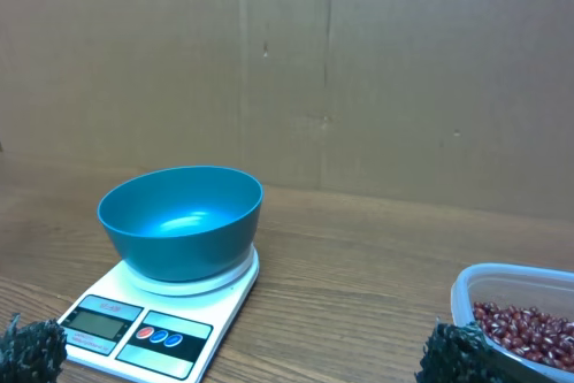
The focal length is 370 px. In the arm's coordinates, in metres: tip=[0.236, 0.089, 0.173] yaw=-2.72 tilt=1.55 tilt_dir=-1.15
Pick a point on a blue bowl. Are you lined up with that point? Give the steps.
Blue bowl: pixel (177, 214)
Where the gripper would land, going straight down: below the image
Offset right in the image ≈ -0.093 m
Offset up in the image ≈ 0.342 m
Image right, in the arm's axes = (cos(yaw), sin(yaw)) = (cos(-2.72), sin(-2.72)) = (-0.912, -0.409)
Image up, in the arm's axes = (-sin(yaw), cos(yaw)) = (0.409, -0.912)
Move = offset right × image right + offset up × image up = -0.093 × (-0.912, -0.409) + 0.342 × (0.409, -0.912) = (0.225, -0.274) m
New position = tip + move = (0.236, 0.089) + (0.225, -0.274) = (0.461, -0.185) m
Distance to move = √(0.225² + (-0.274)²) = 0.355 m
Lined up (within 0.02 m)? 0.355 ≥ 0.02, so no
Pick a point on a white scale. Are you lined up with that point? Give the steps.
White scale: pixel (147, 326)
Where the gripper would land, going straight down: below the image
Offset right in the image ≈ -0.097 m
Offset up in the image ≈ 0.183 m
Image right, in the arm's axes = (cos(yaw), sin(yaw)) = (cos(-2.72), sin(-2.72)) = (-0.912, -0.409)
Image up, in the arm's axes = (-sin(yaw), cos(yaw)) = (0.409, -0.912)
Move = offset right × image right + offset up × image up = -0.097 × (-0.912, -0.409) + 0.183 × (0.409, -0.912) = (0.163, -0.127) m
New position = tip + move = (0.236, 0.089) + (0.163, -0.127) = (0.399, -0.038) m
Distance to move = √(0.163² + (-0.127)²) = 0.207 m
Lined up (within 0.02 m)? 0.207 ≥ 0.02, so no
